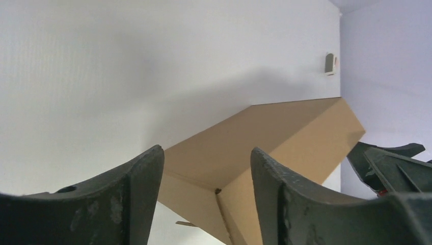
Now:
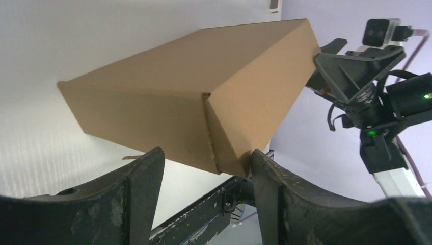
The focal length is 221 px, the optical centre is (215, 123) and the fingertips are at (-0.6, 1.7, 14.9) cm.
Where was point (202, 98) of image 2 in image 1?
[215, 192]
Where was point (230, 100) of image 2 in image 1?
[240, 194]
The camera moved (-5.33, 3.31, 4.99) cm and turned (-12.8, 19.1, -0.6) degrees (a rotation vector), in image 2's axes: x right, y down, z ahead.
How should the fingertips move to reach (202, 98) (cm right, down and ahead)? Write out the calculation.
In image 1: (215, 192)
Lens distortion: small
Corrected for the turn = (215, 192) rotated by (12.8, -19.1, 0.6) degrees = (139, 142)
Disparity in x = 139 − 202 = -63 px
Pixels from centre = 139 − 215 = -76 px
Depth = (focal length × move right − pixels from centre × move ahead) / disparity = (221 × (-5.33) − (-76) × 4.99) / (-63) = (-1177.93 − (-379.24)) / (-63) = -798.69 / (-63) = 12.7 cm
Right of the camera = (x − centre x) × depth / focal length = (202 − 215) × 12.7 / 221 = -0.7 cm
Down from the camera = (y − centre y) × depth / focal length = (98 − 123) × 12.7 / 221 = -1.4 cm
Offset = (right, down, depth) − fingertips = (-0.7, -1.4, 12.7) − (-0.6, 1.7, 14.9) = (-0.1, -3.1, -2.2) cm
Is that point where the fingertips would close? no
